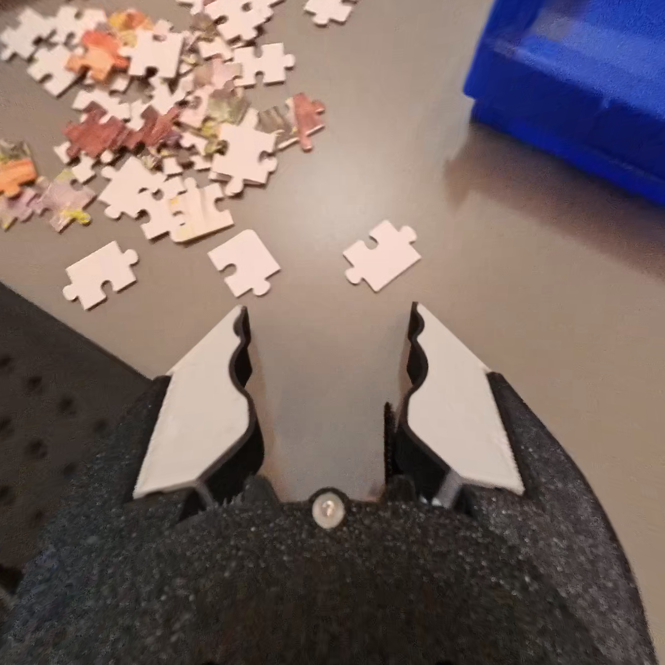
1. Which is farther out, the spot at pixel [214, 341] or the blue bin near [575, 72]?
blue bin near [575, 72]
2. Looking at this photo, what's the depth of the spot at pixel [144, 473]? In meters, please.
0.062
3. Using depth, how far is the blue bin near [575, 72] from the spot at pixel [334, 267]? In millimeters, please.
139
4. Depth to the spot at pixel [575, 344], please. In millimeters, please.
153
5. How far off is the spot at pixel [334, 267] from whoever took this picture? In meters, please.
0.167
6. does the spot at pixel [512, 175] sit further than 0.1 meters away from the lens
Yes
